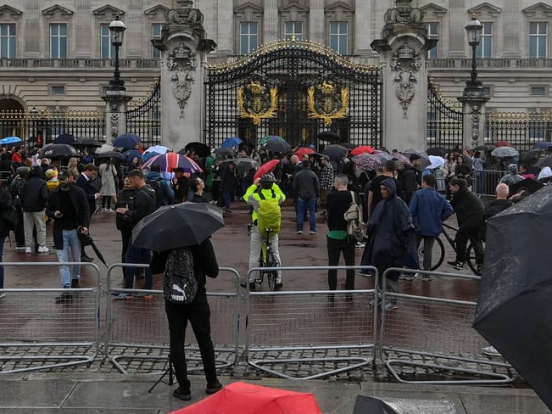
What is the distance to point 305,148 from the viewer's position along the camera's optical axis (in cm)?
2819

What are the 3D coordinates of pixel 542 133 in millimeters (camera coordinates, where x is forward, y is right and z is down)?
(48312, 11205, -3094)

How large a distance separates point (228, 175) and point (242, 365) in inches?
632

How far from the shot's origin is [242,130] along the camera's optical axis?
3340cm

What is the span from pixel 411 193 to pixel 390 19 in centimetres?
1676

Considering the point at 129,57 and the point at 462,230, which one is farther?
the point at 129,57

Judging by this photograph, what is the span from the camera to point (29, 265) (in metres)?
10.6

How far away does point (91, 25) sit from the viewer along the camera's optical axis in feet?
207

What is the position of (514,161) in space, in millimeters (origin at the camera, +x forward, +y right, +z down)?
(29428, 6113, -1167)

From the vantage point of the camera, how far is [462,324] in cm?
1071

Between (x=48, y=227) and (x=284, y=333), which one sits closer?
(x=284, y=333)

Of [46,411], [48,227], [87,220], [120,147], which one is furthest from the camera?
[120,147]

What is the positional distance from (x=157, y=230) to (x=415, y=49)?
2296cm

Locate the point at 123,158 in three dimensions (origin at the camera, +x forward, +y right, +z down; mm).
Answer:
(27879, -3773, -1204)

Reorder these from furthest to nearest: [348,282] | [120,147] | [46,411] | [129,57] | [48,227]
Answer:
1. [129,57]
2. [120,147]
3. [48,227]
4. [348,282]
5. [46,411]

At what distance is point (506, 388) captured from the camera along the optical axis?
34.2ft

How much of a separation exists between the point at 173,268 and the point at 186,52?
895 inches

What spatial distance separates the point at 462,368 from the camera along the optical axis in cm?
1077

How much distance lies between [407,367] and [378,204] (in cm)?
387

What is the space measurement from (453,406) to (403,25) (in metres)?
27.1

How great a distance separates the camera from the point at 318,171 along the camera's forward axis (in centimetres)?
2695

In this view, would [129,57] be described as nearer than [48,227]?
No

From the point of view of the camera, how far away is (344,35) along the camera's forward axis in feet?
201
